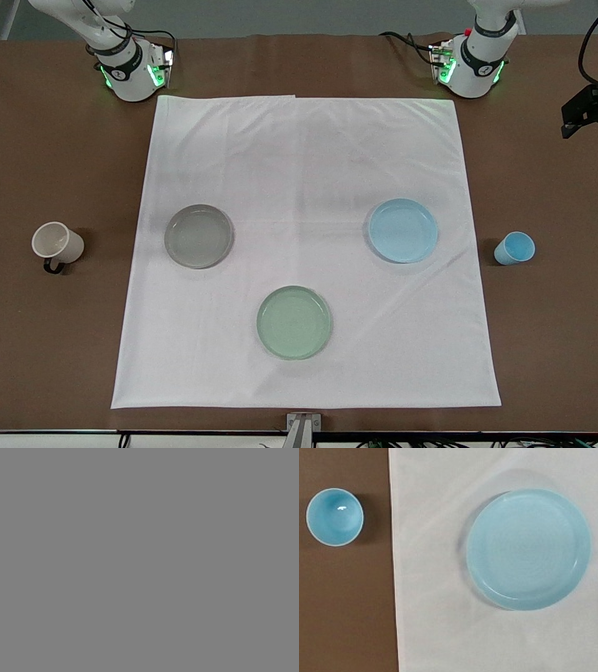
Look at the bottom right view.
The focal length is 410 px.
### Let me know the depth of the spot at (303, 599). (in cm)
62.4 centimeters

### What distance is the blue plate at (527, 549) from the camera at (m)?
0.648 meters

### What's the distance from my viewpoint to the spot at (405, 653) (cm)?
65.5 centimeters

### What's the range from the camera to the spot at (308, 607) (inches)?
24.7 inches

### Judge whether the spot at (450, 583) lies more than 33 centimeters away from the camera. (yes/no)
Yes

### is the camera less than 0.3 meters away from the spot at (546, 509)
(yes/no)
No

